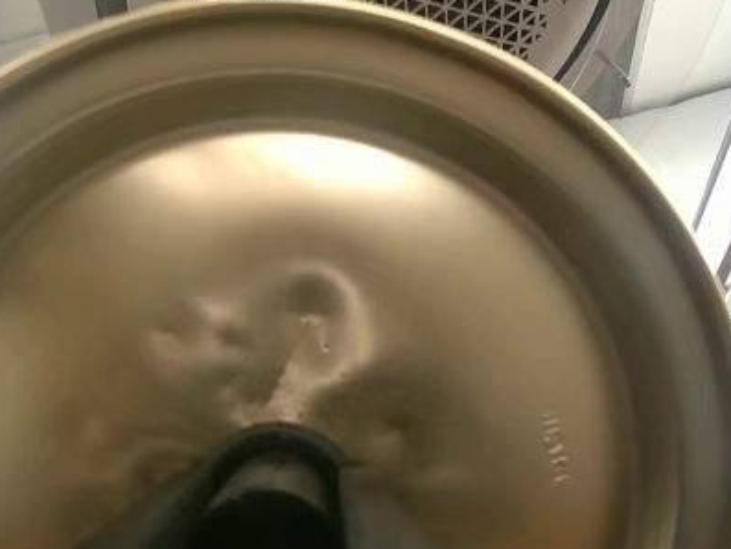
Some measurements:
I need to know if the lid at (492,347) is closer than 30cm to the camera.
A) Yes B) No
A
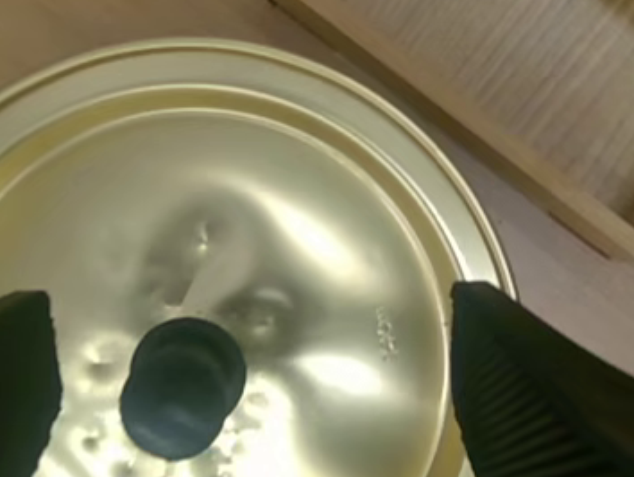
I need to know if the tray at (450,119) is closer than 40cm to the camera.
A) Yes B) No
A
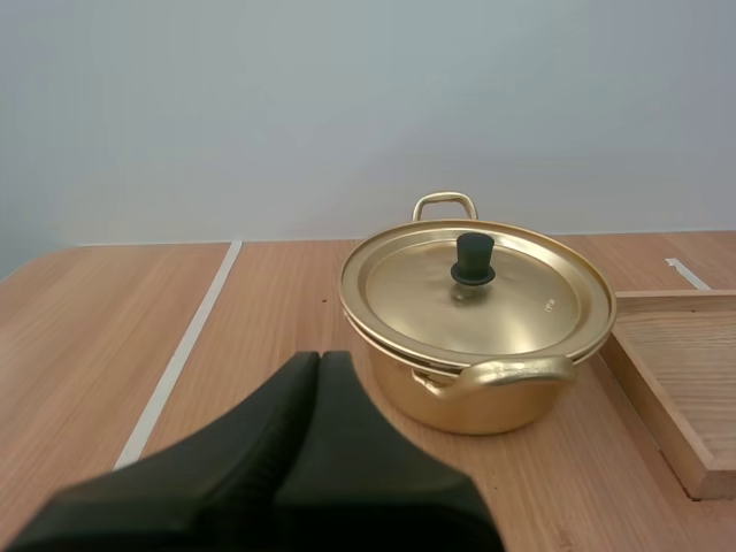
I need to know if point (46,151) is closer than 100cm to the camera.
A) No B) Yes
B
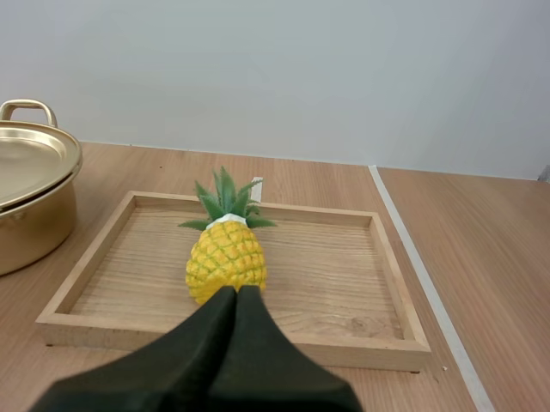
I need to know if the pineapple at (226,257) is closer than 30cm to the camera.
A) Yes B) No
A
